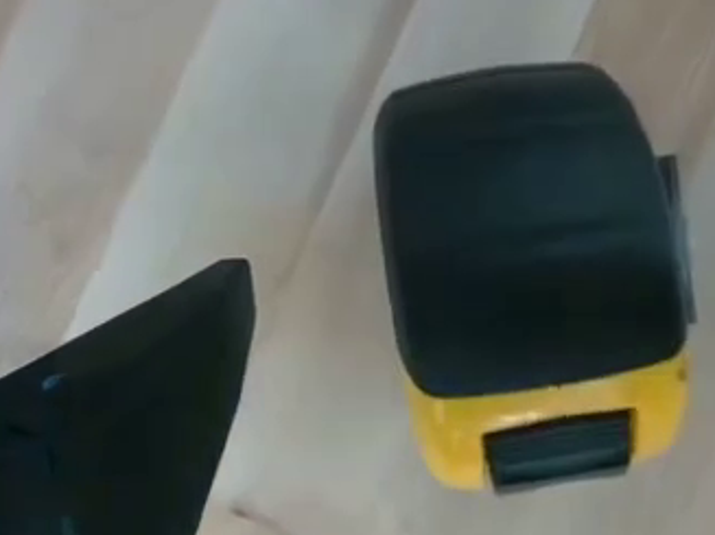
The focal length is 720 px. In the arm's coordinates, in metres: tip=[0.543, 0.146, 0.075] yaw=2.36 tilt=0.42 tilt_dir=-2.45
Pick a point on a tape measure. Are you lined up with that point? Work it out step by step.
Tape measure: pixel (532, 274)
Where the gripper would land: (526, 292)
Gap right in the picture ≈ 0.000 m
Gap up in the picture ≈ 0.004 m
Picture right, in the arm's axes = (cos(yaw), sin(yaw)) = (cos(2.36), sin(2.36)) = (-0.710, 0.704)
Picture up, in the arm's axes = (-sin(yaw), cos(yaw)) = (-0.704, -0.710)
Move = gap right × picture right + gap up × picture up = 0.000 × (-0.710, 0.704) + 0.004 × (-0.704, -0.710) = (-0.003, -0.003) m
Target = tip + move = (0.543, 0.146) + (-0.003, -0.003) = (0.540, 0.143) m
Length of the move = √((-0.003)² + (-0.003)²) = 0.004 m
Lined up (within 0.02 m)? 0.004 < 0.02, so yes
